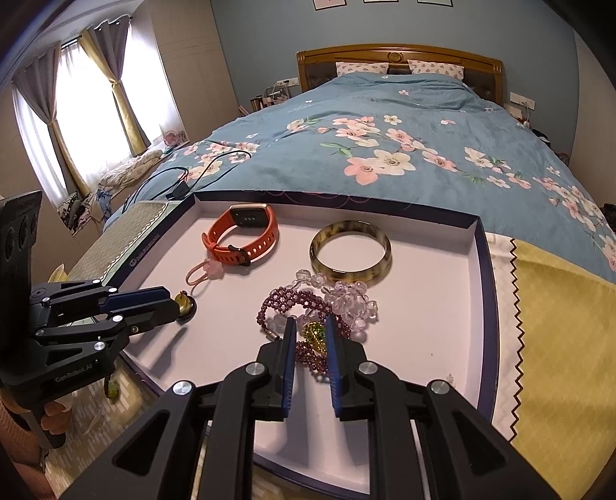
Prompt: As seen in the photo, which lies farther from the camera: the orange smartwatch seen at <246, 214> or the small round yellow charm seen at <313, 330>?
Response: The farther one is the orange smartwatch.

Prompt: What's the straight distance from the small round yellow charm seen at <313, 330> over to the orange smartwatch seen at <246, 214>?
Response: Around 5.1 in, point to point.

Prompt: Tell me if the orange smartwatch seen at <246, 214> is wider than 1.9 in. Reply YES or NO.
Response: YES

